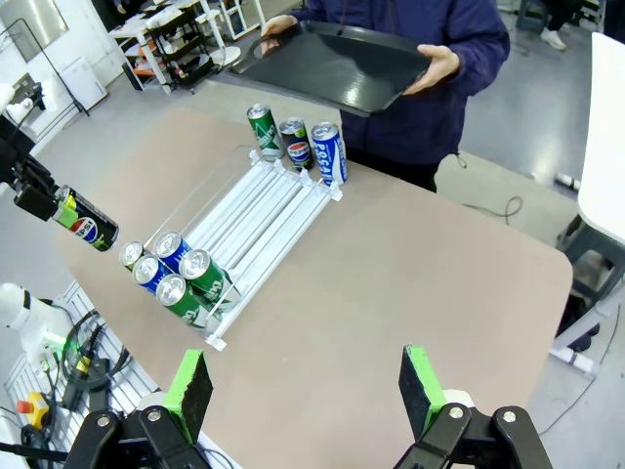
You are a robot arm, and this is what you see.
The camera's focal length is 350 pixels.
- farthest of the green can located at (259, 114) and the tray located at (353, 68): the green can
- the blue can located at (326, 137) physical width: 5.2 cm
- the blue can located at (326, 137) z-depth: 61.7 cm
